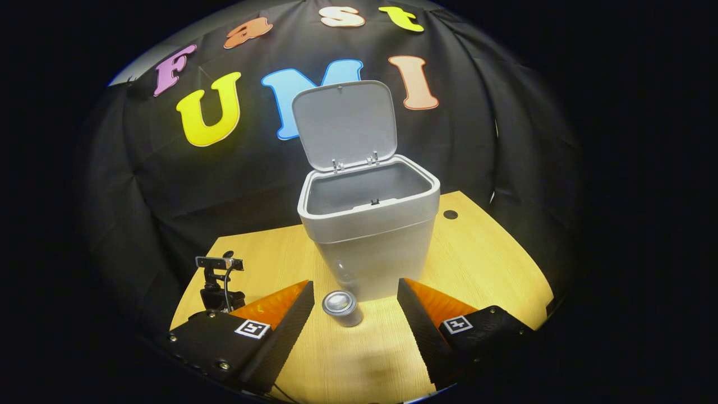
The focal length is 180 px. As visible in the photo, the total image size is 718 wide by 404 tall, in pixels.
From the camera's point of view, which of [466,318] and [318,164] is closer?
[466,318]

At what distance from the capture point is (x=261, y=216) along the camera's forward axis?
0.63 m

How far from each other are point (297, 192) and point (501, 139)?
0.89 metres

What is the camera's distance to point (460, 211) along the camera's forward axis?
0.58 m

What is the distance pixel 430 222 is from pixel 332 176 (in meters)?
0.22

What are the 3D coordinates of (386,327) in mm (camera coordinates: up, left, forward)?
(-291, -63, 293)

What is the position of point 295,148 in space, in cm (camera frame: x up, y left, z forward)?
(21.4, 19.7, 53.3)

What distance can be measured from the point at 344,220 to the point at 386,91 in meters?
0.29

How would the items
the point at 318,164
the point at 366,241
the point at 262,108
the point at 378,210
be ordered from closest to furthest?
the point at 378,210 → the point at 366,241 → the point at 318,164 → the point at 262,108

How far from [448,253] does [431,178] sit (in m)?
0.31

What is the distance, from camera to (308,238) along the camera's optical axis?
23.52 inches

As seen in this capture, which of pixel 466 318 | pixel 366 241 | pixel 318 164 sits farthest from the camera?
pixel 318 164

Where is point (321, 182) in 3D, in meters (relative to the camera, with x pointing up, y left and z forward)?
(0.057, 0.071, 0.362)

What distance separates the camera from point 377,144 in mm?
351

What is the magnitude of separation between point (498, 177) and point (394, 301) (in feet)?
2.47

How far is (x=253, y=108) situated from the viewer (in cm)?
42.6

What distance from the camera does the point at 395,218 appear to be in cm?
22.3

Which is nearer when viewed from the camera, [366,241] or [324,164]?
[366,241]

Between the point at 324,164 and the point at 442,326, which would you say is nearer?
the point at 442,326

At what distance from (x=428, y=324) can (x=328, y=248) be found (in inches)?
7.31

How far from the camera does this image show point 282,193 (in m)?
0.60

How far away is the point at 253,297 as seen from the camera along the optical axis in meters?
0.39

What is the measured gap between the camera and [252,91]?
1.287 ft
